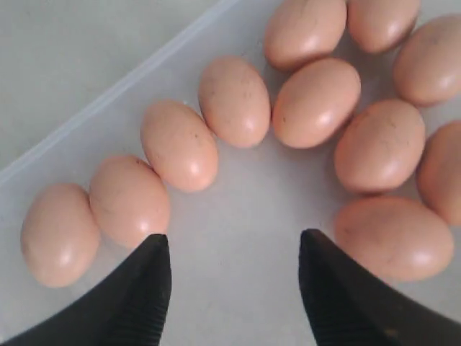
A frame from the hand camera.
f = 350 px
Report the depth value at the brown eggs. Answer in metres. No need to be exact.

0.19

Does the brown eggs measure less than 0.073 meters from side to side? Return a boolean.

true

